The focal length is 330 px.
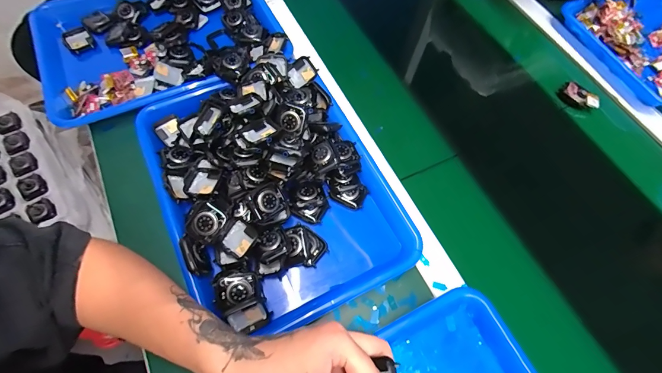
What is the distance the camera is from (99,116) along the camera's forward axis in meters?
0.434

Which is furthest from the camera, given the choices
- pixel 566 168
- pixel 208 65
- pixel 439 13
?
pixel 566 168

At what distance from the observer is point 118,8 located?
20.52 inches

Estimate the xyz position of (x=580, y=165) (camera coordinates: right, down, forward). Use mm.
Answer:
(663, -56, 886)

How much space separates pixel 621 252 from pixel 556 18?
634 millimetres

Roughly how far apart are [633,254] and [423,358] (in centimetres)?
83.3

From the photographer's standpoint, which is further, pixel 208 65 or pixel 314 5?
pixel 314 5

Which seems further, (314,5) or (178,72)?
(314,5)

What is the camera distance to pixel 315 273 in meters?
0.381

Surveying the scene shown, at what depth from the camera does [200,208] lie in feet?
1.197

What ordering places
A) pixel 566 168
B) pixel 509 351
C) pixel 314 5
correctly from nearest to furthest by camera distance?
pixel 509 351
pixel 314 5
pixel 566 168

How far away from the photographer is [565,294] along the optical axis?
3.019 ft

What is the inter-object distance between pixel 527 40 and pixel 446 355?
63.8 cm

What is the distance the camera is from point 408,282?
0.388 m

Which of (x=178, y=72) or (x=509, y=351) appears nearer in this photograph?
(x=509, y=351)

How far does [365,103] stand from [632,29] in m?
0.586

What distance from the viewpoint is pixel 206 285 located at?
357mm

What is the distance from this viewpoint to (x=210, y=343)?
254mm

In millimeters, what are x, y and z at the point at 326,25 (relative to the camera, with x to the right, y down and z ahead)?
(-10, -379, 784)

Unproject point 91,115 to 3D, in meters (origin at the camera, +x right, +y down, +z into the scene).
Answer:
(-0.309, -0.092, 0.430)

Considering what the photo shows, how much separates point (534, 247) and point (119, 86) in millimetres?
1068

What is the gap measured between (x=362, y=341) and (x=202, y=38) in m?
0.490

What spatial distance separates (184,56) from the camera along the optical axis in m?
0.483
